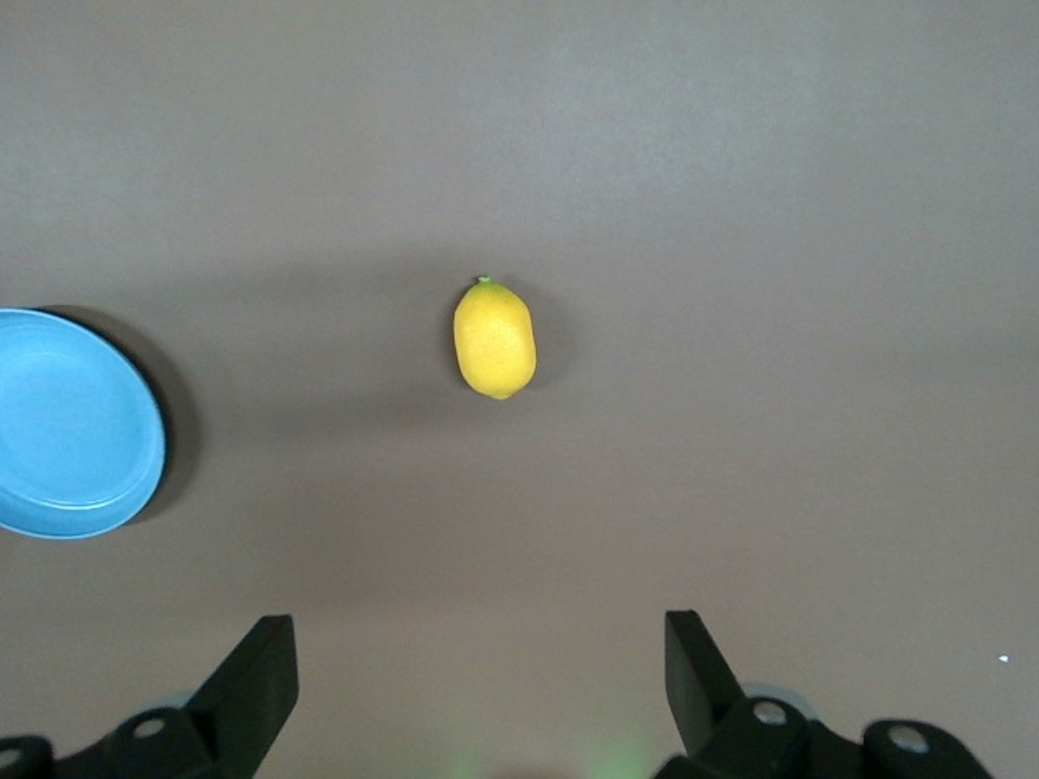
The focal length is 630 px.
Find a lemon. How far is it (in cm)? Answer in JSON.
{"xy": [495, 349], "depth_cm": 45.7}
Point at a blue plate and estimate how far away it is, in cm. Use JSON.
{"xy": [81, 421], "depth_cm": 51.9}
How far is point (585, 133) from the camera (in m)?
0.462
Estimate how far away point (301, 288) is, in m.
0.494
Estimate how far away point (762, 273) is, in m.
0.494
